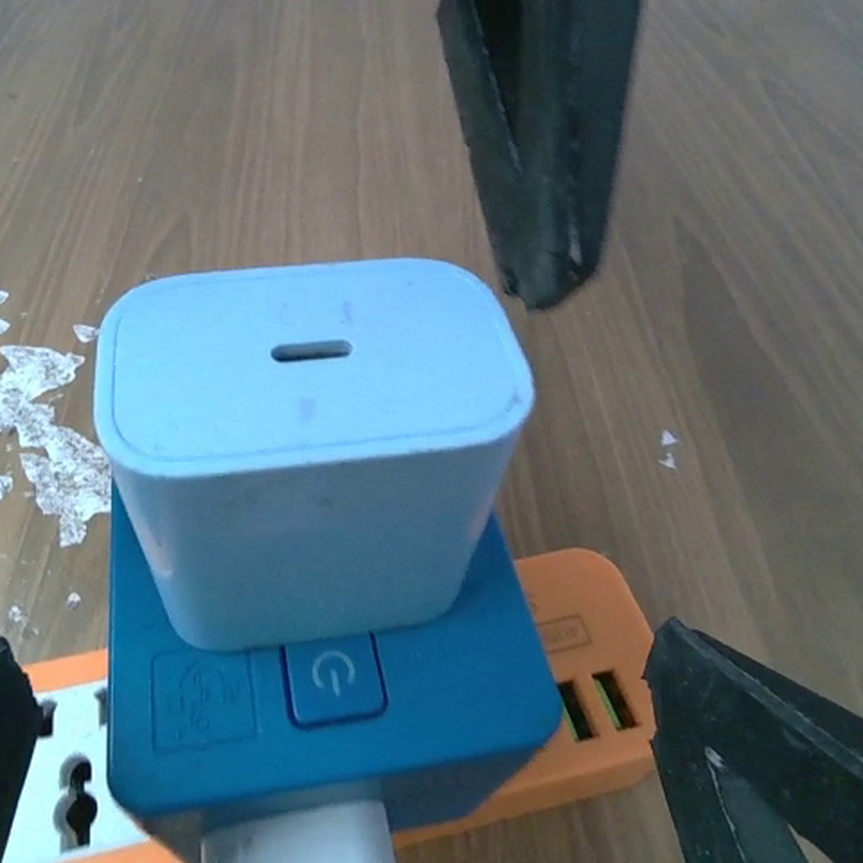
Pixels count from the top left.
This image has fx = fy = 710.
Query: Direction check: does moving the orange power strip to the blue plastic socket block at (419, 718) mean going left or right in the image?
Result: Left
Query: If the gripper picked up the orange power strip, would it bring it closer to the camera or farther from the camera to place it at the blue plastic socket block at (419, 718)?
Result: Closer
